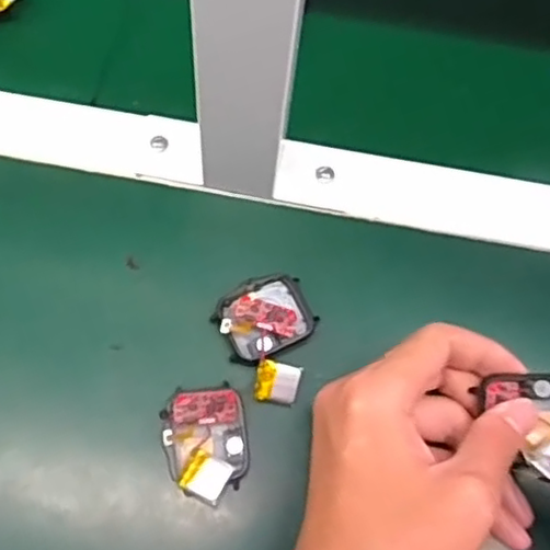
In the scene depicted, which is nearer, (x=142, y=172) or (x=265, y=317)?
(x=265, y=317)

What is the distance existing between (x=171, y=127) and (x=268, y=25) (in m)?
0.151

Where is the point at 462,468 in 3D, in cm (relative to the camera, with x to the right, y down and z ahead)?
(7.3, 7.5, 29.2)

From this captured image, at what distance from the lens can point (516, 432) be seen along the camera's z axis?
31.9cm

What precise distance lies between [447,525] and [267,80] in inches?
7.37

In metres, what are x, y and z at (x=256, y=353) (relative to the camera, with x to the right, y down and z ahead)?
(-0.009, 0.038, 0.364)

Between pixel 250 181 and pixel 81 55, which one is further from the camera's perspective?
pixel 81 55

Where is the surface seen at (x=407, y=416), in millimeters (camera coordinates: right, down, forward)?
(52, 56, 296)

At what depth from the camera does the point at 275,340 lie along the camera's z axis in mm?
364

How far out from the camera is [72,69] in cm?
42.5

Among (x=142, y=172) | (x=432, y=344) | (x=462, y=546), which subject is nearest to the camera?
(x=462, y=546)

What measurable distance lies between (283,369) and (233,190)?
0.336ft

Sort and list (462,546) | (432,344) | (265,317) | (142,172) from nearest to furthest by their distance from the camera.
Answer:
(462,546) < (432,344) < (265,317) < (142,172)

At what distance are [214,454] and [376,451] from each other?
91 millimetres

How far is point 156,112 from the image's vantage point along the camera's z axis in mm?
424

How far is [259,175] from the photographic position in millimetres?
378

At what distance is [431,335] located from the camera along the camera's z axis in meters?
0.320

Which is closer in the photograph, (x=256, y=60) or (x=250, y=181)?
(x=256, y=60)

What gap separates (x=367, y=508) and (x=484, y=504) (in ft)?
0.146

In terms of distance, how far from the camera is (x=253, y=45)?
11.14 inches

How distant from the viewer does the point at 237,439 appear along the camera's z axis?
1.137 ft

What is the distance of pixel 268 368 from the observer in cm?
35.6

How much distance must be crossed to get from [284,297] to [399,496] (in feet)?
0.412
